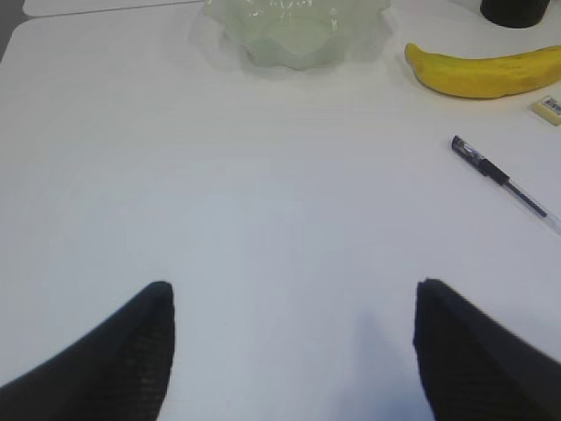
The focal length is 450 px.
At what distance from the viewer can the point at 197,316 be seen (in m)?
0.36

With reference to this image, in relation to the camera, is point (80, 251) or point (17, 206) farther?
point (17, 206)

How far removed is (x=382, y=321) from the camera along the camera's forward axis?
13.88 inches

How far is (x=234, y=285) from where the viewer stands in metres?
0.38

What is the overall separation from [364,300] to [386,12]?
42.5cm

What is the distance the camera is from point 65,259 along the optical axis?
397mm

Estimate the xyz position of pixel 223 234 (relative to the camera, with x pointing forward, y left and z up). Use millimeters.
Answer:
(405, 50, -22)

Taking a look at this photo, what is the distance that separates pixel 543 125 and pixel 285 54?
0.28 meters

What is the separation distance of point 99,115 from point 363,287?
344mm

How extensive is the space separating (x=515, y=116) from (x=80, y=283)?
1.491 ft

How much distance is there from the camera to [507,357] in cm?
8.1

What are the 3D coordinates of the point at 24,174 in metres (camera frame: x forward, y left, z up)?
(0.457, 0.254, 0.036)

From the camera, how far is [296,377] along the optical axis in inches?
13.04

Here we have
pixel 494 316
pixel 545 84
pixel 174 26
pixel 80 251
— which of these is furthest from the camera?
pixel 174 26

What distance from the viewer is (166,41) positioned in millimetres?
585

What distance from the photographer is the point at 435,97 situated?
502 mm

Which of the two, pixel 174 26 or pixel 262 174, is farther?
pixel 174 26

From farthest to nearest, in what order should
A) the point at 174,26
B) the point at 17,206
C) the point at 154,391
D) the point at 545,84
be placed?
the point at 174,26, the point at 545,84, the point at 17,206, the point at 154,391

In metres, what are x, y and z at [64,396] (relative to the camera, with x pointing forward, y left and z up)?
(0.071, 0.033, -0.028)

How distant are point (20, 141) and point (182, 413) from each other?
1.110 feet

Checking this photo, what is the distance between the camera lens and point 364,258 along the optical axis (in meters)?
0.39

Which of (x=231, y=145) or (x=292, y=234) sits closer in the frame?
(x=292, y=234)

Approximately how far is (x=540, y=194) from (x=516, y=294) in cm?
11.2
